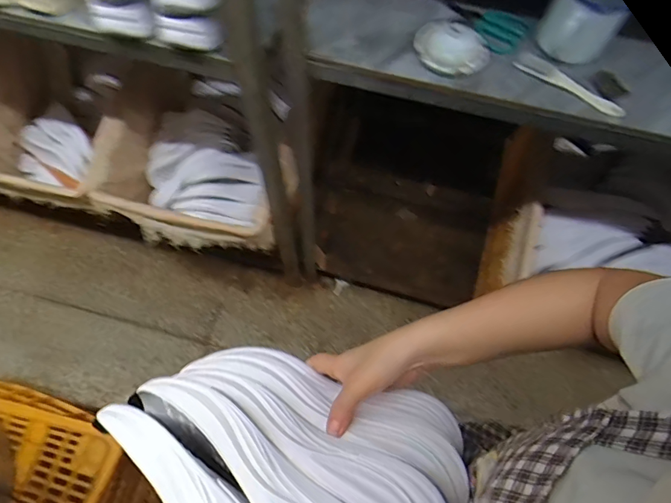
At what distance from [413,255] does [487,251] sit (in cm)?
24.9

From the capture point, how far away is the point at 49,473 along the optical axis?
89.0cm

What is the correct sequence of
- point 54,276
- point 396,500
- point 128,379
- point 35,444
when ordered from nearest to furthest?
1. point 396,500
2. point 35,444
3. point 128,379
4. point 54,276

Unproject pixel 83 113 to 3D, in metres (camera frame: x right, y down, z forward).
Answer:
(-0.856, -0.469, 1.435)

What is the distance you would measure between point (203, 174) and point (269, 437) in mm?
970

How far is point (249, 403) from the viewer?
14.90 inches

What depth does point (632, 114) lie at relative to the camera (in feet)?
1.97

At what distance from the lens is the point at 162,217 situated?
3.519ft

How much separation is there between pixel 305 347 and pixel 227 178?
0.60m

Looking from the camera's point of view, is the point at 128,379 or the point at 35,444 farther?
the point at 128,379

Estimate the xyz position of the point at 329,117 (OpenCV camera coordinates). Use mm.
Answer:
(-20, -475, 1494)

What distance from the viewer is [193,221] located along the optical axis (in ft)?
3.50

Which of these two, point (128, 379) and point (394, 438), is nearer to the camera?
point (394, 438)

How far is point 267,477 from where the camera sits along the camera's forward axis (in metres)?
0.33

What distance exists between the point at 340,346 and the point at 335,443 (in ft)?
3.46

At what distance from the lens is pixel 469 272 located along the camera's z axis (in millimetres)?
1444

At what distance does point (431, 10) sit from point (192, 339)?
3.903ft

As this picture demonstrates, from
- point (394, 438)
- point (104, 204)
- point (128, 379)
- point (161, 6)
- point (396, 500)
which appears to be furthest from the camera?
point (128, 379)

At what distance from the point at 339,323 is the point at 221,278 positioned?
45.0 cm

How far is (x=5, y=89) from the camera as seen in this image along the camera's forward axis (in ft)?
4.43

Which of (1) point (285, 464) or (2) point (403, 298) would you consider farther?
(2) point (403, 298)

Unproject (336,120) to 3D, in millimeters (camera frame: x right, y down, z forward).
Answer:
(3, -478, 1546)

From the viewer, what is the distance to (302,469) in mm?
339
